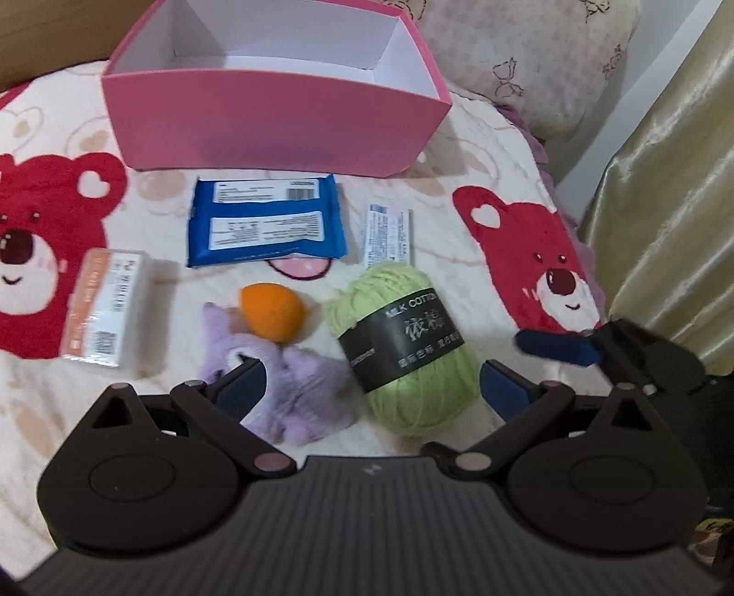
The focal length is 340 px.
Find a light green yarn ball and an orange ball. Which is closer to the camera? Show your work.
Light green yarn ball: at (421, 400), depth ≈ 20.3 cm
Orange ball: at (274, 311), depth ≈ 22.8 cm
Compare the depths: 20.3 < 22.8
Closer: light green yarn ball
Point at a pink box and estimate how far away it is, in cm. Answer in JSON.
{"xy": [307, 85], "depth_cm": 22.2}
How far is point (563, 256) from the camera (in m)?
0.390
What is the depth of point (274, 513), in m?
0.046
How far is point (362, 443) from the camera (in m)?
0.234
